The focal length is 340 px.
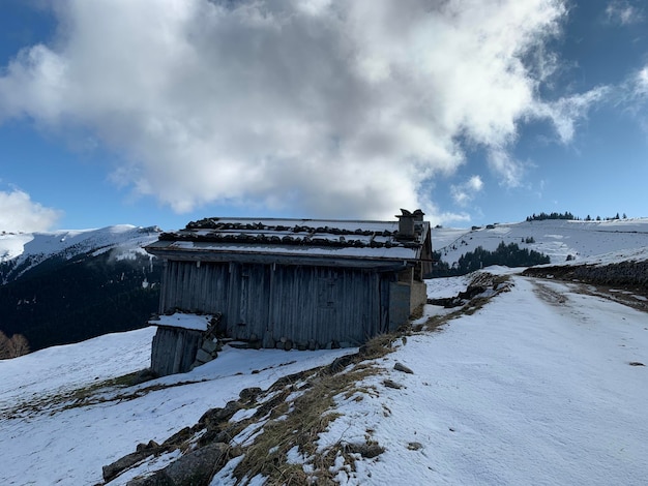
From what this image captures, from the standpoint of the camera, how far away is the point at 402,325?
11977mm

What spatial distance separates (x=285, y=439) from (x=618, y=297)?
17794 mm

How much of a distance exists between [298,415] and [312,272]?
31.3 ft

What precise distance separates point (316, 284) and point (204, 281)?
4.97m

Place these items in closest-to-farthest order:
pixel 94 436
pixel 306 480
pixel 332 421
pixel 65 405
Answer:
pixel 306 480
pixel 332 421
pixel 94 436
pixel 65 405

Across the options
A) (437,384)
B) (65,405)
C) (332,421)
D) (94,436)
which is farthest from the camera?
(65,405)

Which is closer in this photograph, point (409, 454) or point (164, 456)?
point (409, 454)

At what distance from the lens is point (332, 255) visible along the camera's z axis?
12891mm

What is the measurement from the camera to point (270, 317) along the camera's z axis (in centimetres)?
1383

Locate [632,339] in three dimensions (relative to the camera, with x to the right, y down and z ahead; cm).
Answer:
(733, 230, 802)

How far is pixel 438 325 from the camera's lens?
29.4 ft

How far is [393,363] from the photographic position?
5586mm

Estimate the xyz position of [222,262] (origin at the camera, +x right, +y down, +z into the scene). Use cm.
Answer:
(-435, 82, 1441)

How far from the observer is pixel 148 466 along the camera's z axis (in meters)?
5.13

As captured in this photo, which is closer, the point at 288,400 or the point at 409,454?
the point at 409,454

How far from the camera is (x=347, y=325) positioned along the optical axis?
13.3 m

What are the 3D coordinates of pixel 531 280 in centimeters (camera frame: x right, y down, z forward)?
(1544, 281, 2514)

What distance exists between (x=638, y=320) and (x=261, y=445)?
1223 cm

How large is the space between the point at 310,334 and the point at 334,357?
2924 millimetres

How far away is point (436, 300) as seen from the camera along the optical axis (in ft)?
60.5

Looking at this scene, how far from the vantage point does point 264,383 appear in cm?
905

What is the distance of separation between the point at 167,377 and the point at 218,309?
3116mm
